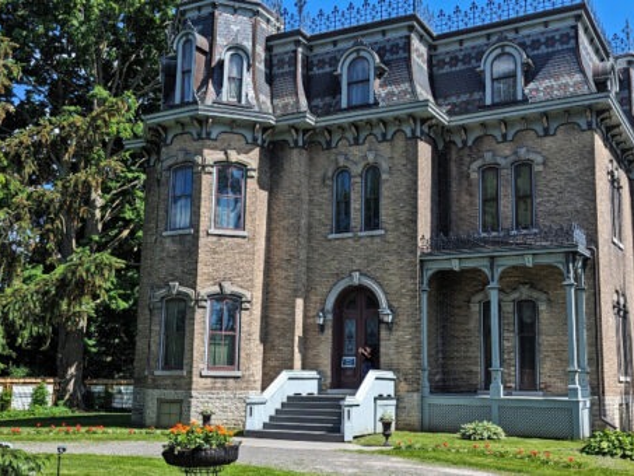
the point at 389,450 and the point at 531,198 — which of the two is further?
the point at 531,198

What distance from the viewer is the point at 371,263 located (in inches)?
837

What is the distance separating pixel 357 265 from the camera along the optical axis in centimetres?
2143

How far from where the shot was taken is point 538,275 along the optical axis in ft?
66.5

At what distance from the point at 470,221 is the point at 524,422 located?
561cm

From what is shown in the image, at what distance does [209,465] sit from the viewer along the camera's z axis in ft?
32.5

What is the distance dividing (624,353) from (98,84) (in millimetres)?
19943

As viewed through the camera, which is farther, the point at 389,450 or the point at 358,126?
the point at 358,126

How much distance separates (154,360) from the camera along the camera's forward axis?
71.7ft

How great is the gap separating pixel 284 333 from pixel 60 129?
41.4ft

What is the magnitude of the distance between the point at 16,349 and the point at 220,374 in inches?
652

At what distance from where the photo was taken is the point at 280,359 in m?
21.7

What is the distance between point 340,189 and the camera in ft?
73.2

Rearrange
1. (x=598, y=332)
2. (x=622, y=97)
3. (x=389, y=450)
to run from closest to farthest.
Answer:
(x=389, y=450) < (x=598, y=332) < (x=622, y=97)

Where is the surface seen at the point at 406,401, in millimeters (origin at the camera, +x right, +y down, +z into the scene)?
(2168, 3947, 20051)

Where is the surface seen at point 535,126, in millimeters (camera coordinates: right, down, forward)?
(5575, -2846, 20945)

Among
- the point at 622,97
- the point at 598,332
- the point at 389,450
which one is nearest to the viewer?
the point at 389,450

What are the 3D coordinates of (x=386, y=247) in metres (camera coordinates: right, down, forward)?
(1.78, 0.23, 21.10)

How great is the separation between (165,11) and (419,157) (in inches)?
544

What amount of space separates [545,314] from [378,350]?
4.27 metres

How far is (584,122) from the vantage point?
20.3 meters

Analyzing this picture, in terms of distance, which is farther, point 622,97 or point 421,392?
point 622,97

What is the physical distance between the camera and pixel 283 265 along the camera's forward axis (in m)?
22.1
